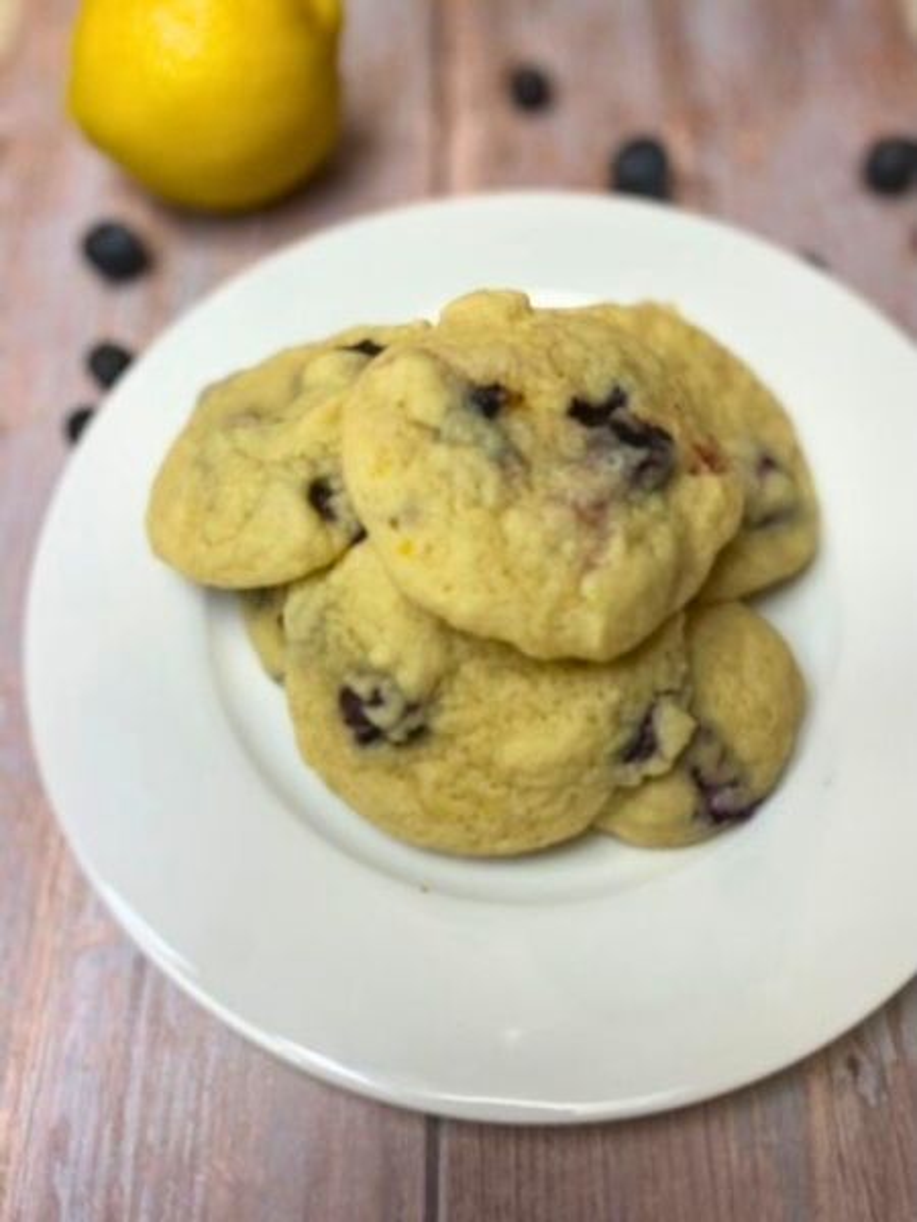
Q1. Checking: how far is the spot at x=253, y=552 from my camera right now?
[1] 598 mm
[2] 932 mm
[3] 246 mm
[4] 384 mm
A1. 4

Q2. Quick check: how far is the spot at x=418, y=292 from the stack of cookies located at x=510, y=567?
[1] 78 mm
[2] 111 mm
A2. 2

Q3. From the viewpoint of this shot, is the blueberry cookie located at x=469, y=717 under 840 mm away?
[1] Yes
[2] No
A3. 1

